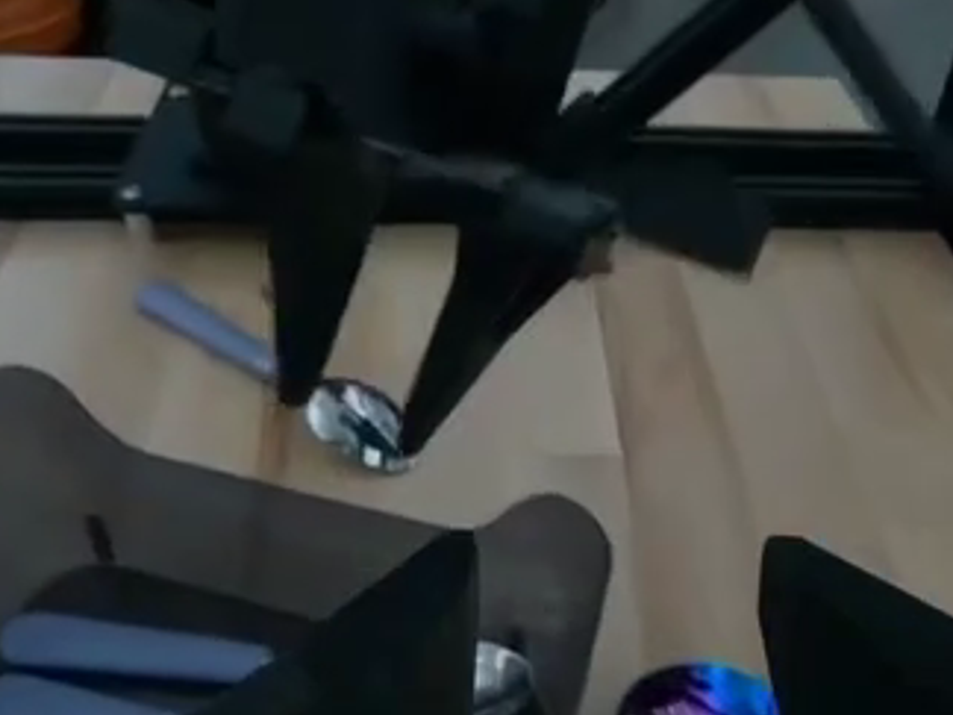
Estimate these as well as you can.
The silver spoon located at [363, 422] sits twenty-eight centimetres from the gripper's fingertips.
